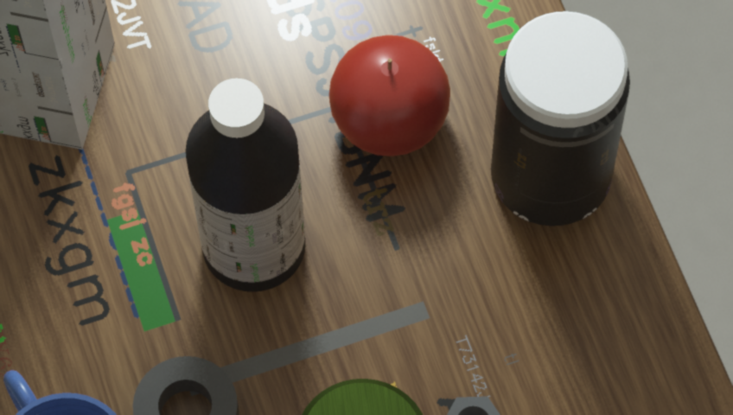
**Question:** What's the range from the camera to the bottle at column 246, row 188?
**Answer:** 1.31 m

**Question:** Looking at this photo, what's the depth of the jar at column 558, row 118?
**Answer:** 1.32 m

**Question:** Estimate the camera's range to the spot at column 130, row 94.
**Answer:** 1.49 m

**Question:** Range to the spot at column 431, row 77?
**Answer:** 1.42 m

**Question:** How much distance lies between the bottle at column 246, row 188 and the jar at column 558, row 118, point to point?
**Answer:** 0.18 m

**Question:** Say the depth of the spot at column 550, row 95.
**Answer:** 1.32 m

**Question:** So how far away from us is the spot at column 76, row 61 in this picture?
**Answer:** 1.41 m

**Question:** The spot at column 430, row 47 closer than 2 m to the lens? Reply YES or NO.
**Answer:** YES

